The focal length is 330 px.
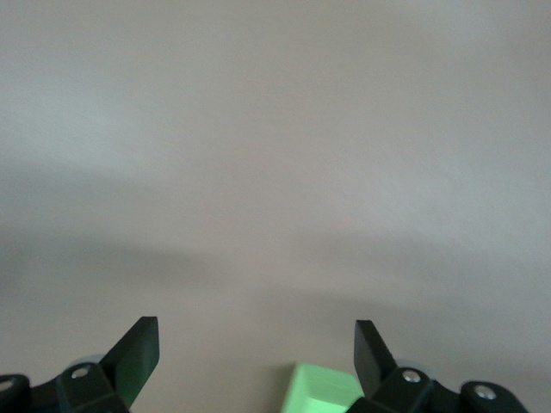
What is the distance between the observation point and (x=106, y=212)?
0.326 m

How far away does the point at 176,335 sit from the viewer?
1.104ft

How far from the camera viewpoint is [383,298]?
1.147 feet

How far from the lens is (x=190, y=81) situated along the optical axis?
32.5cm

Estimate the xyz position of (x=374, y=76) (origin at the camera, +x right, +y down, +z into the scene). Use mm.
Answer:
(98, -136, 337)

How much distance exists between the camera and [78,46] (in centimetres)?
31.6

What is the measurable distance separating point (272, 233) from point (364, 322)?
0.199m

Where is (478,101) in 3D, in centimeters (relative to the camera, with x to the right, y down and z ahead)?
(20.9, -11.4, 34.6)

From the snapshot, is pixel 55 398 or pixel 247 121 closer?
pixel 55 398

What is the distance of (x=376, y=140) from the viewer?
0.341 metres

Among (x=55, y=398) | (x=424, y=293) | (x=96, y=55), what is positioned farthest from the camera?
(x=424, y=293)

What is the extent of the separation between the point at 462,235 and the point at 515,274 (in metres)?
0.075

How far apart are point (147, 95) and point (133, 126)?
0.033 m

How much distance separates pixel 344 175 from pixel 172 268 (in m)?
0.198

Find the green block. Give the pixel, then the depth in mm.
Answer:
(323, 391), 305 mm

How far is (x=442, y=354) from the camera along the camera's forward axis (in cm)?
35.7

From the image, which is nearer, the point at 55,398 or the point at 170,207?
the point at 55,398

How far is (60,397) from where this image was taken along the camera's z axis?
0.095m
